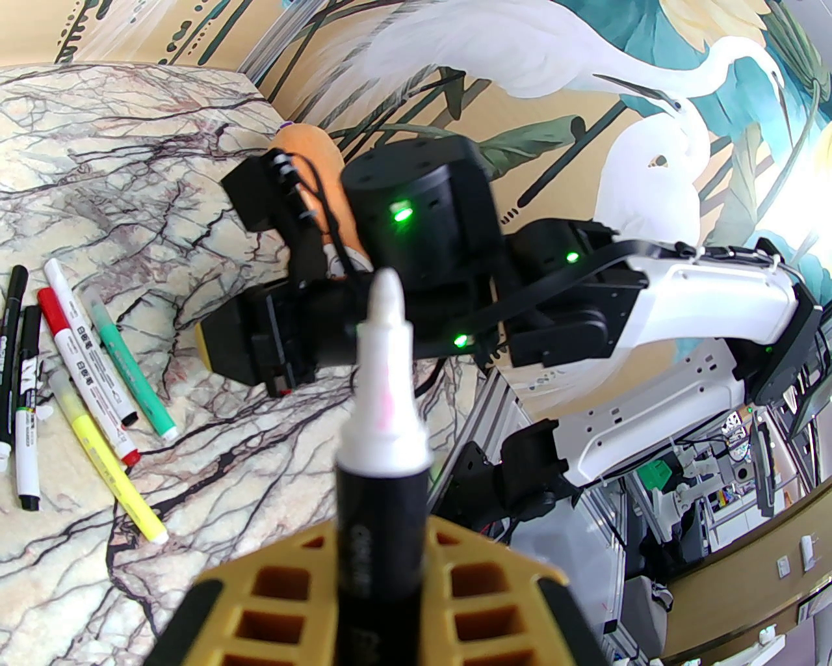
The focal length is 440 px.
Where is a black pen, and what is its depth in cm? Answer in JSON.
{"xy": [382, 458], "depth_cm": 5.3}
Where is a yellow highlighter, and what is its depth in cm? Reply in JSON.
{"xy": [85, 428], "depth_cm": 22.4}
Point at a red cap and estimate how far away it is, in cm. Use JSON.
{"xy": [53, 315], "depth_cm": 24.1}
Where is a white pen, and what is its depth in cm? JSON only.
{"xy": [102, 369], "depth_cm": 25.4}
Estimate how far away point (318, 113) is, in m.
0.72
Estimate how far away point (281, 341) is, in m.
0.24
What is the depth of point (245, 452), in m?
0.32
